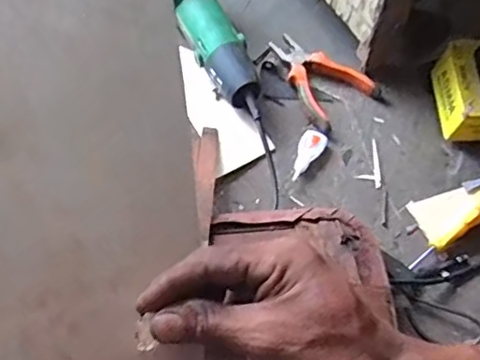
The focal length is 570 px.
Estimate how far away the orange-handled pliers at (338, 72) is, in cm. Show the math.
Opposite edges: (274, 42), (328, 132)
Actual size across the view ~ 14.4 cm
Size in pixels = sqrt((328 - 274)**2 + (132 - 42)**2) = 105 px
Depth = focal length * actual size / size in pixels = 570 * 14.4 / 105 = 78.2 cm
